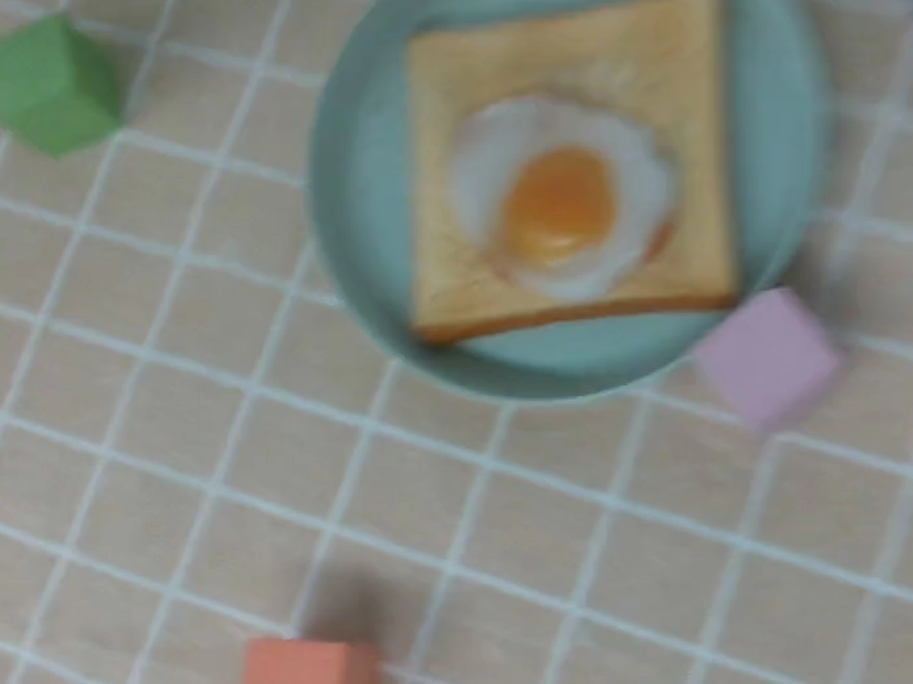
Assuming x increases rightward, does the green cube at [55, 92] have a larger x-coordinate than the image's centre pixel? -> no
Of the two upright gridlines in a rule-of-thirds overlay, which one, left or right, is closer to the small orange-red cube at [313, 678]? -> left
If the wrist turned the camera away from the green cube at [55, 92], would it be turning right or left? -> right
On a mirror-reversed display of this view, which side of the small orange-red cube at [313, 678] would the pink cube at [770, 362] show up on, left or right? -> left
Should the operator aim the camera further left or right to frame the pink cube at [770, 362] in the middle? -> right
